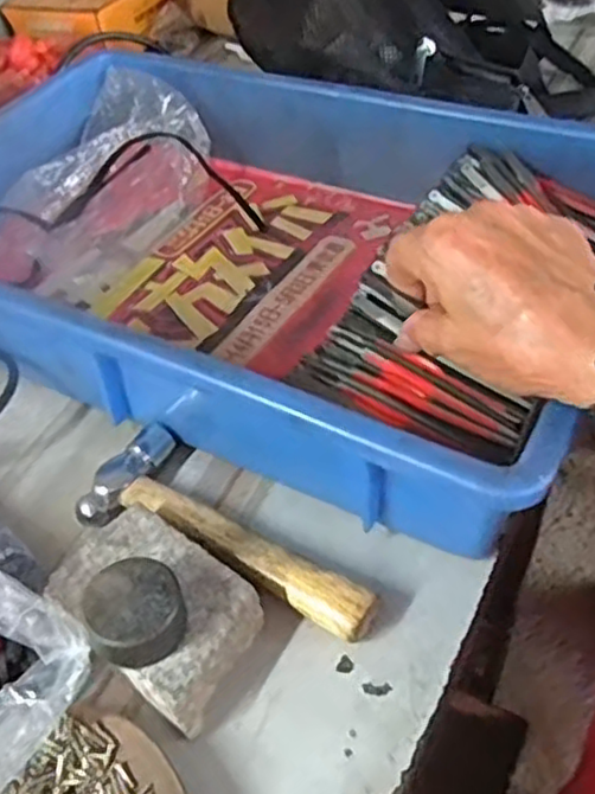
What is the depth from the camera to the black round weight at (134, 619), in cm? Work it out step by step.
Opposite edges: (135, 556), (135, 669)
Real span parallel to the image plane ≈ 4.4 cm
Span in pixels = 669 − 556 = 113 px
Focal length ≈ 800 px
Distance = focal length × real span / span in pixels = 800 × 4.4 / 113 = 31.2 cm
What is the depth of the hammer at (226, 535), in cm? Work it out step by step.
Opposite edges: (95, 472), (376, 599)
Real span parallel to the image plane ≈ 14.6 cm
Span in pixels = √((376 − 95)² + (599 − 472)²) = 308 px
Distance = focal length × real span / span in pixels = 800 × 14.6 / 308 = 37.9 cm
